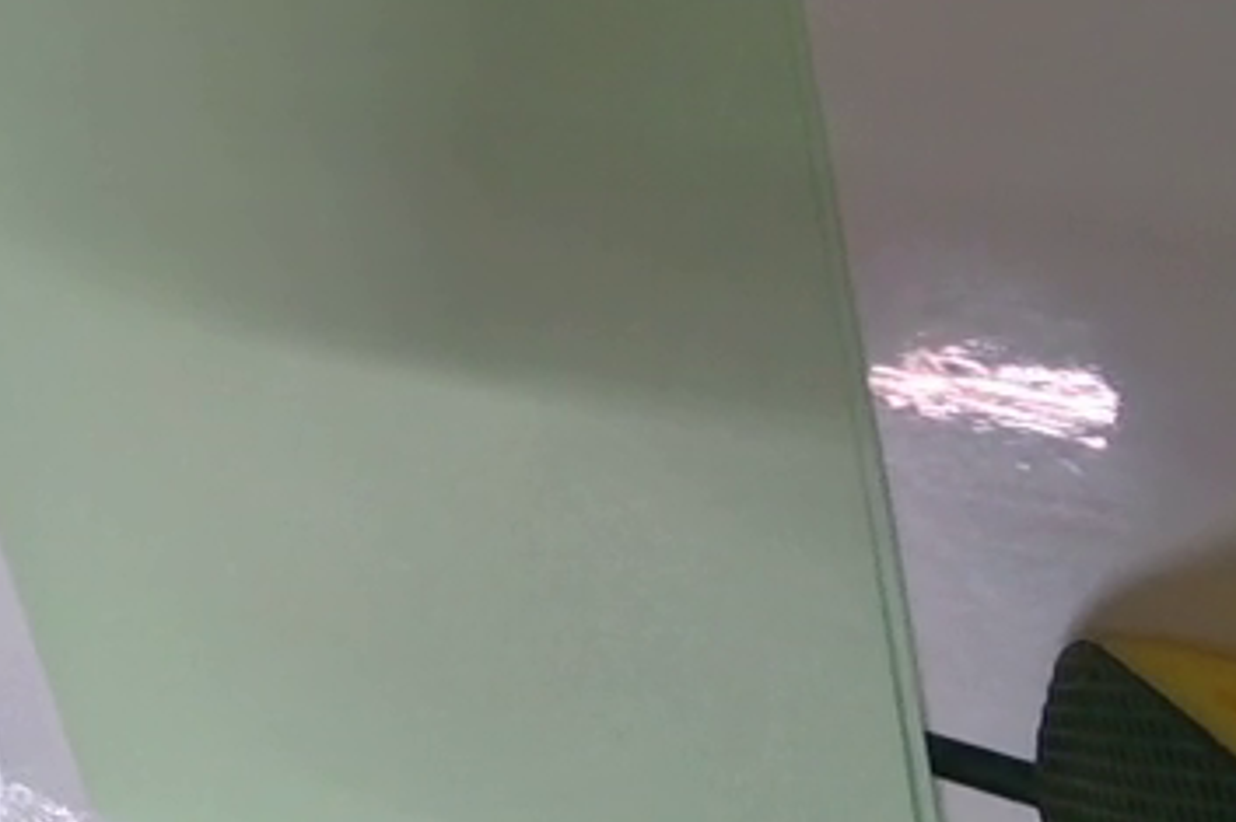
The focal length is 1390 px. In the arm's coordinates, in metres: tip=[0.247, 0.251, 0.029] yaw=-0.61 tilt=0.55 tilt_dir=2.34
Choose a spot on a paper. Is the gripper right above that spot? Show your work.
Paper: at (309, 131)
Spot straight below the gripper: (636, 576)
Gap right in the image ≈ -0.028 m
Gap up in the image ≈ 0.033 m
Image right, in the arm's axes = (cos(yaw), sin(yaw)) = (cos(-0.61), sin(-0.61)) = (0.820, -0.573)
Image up, in the arm's axes = (-sin(yaw), cos(yaw)) = (0.573, 0.820)
Move = gap right × image right + gap up × image up = -0.028 × (0.820, -0.573) + 0.033 × (0.573, 0.820) = (-0.004, 0.043) m
Goal = tip + move = (0.247, 0.251) + (-0.004, 0.043) = (0.243, 0.294) m
Distance to move = √((-0.004)² + 0.043²) = 0.043 m
Lined up (within 0.02 m)? 0.043 ≥ 0.02, so no
